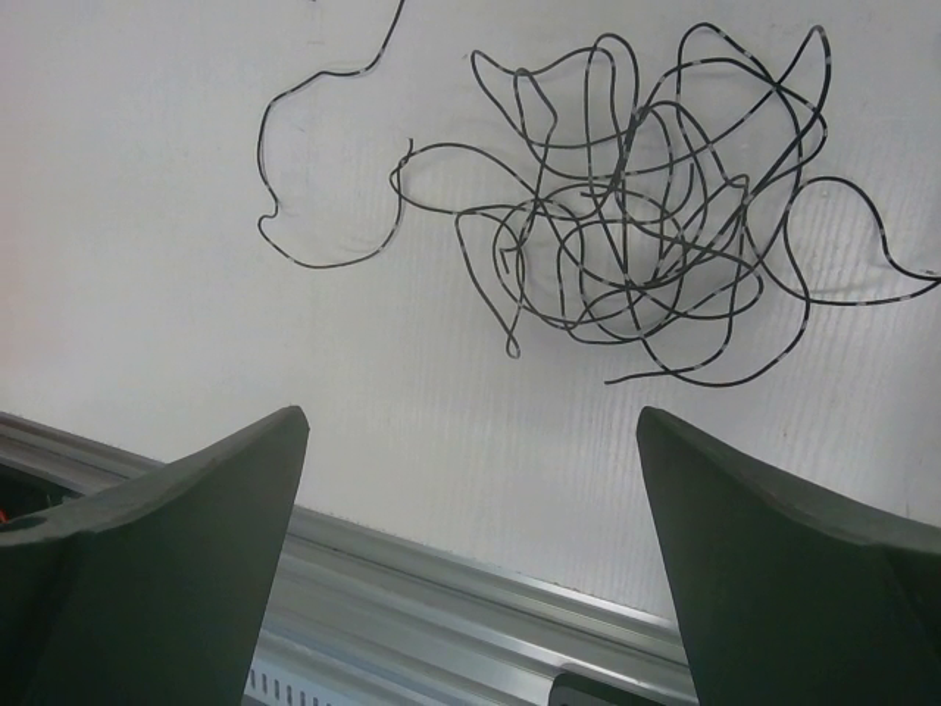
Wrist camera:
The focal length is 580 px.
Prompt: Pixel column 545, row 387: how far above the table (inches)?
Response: 0.0

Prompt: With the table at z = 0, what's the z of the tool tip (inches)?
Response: 5.4

